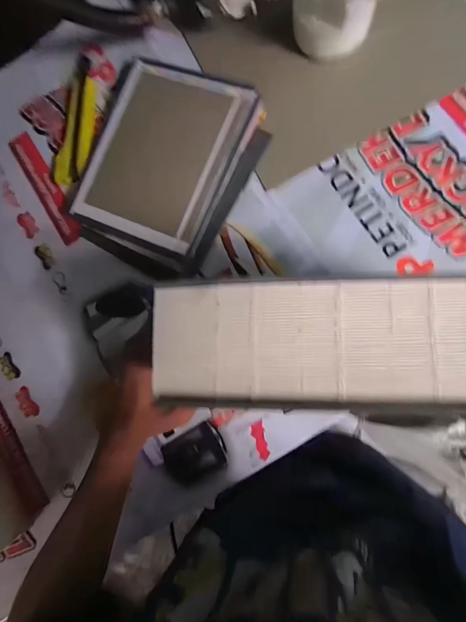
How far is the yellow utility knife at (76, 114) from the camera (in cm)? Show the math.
Edge pixels: (90, 60), (61, 188)
True size across the line of sight ≈ 16.5 cm
Size in pixels = √((90 − 61)² + (188 − 60)²) = 131 px
Focal length ≈ 320 px
Distance from the camera = focal length × true size ÷ size in pixels = 320 × 16.5 ÷ 131 = 40.3 cm
